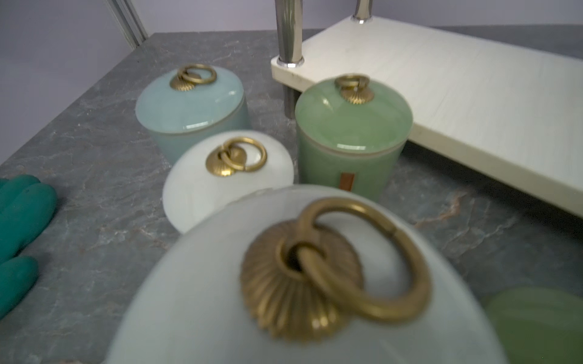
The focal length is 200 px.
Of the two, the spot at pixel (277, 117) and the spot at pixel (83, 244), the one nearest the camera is the spot at pixel (83, 244).
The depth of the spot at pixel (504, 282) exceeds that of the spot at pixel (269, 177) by four centimetres.
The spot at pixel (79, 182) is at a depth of twenty-two centimetres.
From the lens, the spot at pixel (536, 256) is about sixteen centimetres away.
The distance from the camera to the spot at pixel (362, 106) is thirteen centimetres.
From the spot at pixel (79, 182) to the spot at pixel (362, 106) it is twenty-nine centimetres.
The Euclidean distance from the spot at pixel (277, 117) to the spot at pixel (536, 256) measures twenty-eight centimetres.
